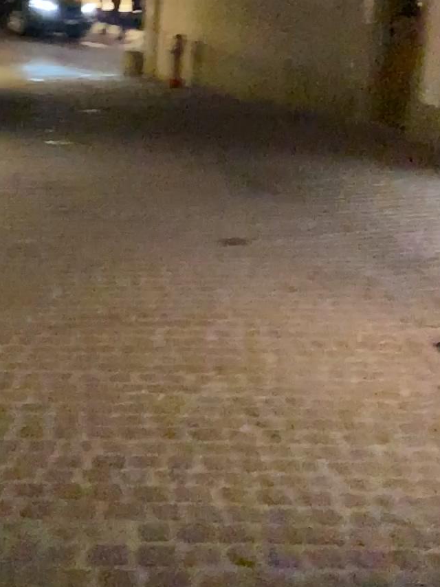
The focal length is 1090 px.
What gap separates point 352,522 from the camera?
3.10m

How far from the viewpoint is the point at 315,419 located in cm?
380

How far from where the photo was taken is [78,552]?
9.15 feet

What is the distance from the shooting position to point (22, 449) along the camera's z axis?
3.33 metres

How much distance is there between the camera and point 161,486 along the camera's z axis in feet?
10.5

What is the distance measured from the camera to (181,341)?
4.45 meters

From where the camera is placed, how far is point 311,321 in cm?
486
